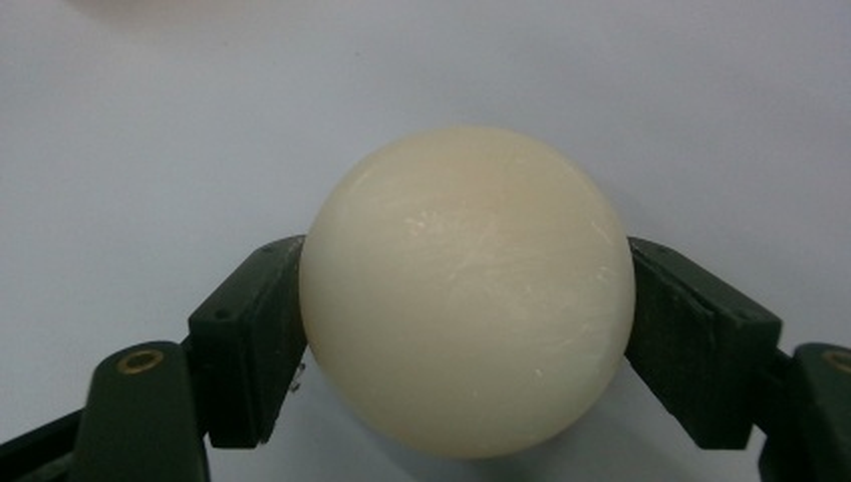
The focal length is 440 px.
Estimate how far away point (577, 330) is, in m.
0.076
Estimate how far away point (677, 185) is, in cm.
11.6
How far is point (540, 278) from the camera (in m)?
0.076
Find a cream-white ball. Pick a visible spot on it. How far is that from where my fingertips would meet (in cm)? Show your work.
Where the fingertips would meet: at (459, 266), depth ≈ 11.2 cm
Cream-white ball: at (468, 286), depth ≈ 7.5 cm
Ahead = object depth - fingertip depth = 7.5 - 11.2 = -3.7 cm
Right of the fingertips ≈ -0.1 cm
Down from the fingertips ≈ 0.1 cm
Distance = sqrt(ahead^2 + right^2 + down^2) = sqrt((-3.7)^2 + (-0.1)^2 + 0.1^2) = 3.7 cm
